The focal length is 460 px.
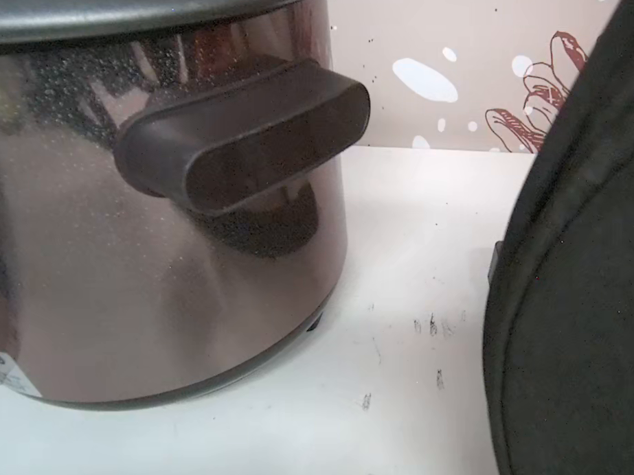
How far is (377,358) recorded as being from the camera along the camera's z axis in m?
0.252

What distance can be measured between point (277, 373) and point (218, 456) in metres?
0.049

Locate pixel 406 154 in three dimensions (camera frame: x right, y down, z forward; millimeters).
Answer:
(87, -73, 433)

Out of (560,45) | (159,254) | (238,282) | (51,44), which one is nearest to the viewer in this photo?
(51,44)

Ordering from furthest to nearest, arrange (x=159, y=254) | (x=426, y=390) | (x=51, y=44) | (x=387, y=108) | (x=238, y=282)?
(x=387, y=108), (x=426, y=390), (x=238, y=282), (x=159, y=254), (x=51, y=44)

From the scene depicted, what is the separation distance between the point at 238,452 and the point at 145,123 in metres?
0.144

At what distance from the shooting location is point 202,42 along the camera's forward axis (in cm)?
15.3

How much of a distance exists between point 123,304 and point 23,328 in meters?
0.037

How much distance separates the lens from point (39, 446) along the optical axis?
24.3 cm

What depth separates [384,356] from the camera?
0.253m

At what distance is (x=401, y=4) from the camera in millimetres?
412

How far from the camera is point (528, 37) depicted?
0.398 metres

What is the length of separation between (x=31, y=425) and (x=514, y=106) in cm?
42.3

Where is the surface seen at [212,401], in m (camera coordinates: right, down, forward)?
(-0.050, 0.078, 0.247)

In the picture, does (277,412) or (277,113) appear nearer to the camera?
(277,113)

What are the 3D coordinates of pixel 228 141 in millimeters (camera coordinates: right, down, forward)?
(-23, -25, 142)

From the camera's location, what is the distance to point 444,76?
17.02 inches

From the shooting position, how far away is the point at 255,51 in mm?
167

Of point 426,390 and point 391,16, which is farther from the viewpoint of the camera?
point 391,16

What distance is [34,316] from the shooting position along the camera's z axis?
186mm

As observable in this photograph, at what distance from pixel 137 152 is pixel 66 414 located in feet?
0.541

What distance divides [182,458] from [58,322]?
0.082 meters

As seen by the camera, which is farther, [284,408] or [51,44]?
[284,408]
